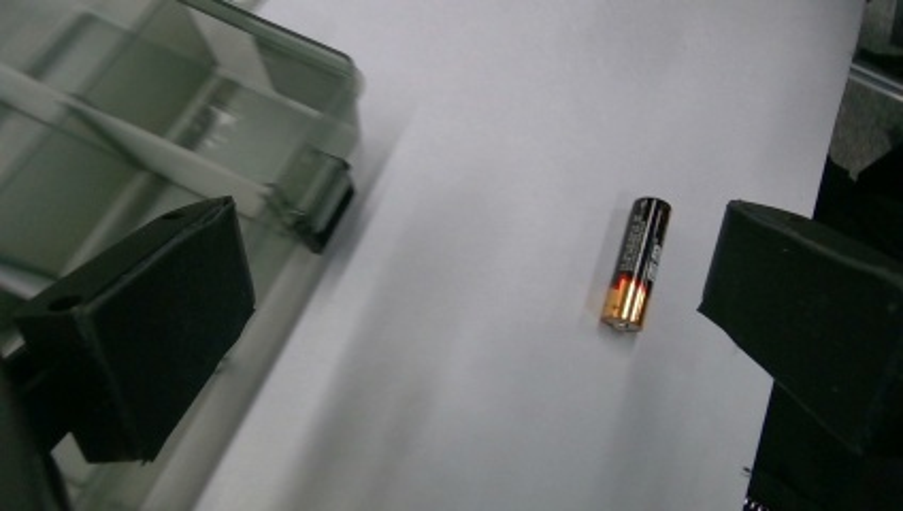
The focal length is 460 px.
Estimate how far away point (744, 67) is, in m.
0.210
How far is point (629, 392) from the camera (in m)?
0.162
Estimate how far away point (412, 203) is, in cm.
17.4
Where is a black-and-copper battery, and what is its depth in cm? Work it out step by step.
Position in the image: (625, 307)
Opposite edges: (619, 329), (654, 198)
Size in the image = √((654 - 619)² + (329 - 198)²) = 136 px
Actual size ≈ 5.1 cm
Distance = focal length · actual size / size in the image = 460 · 5.1 / 136 = 17.2 cm
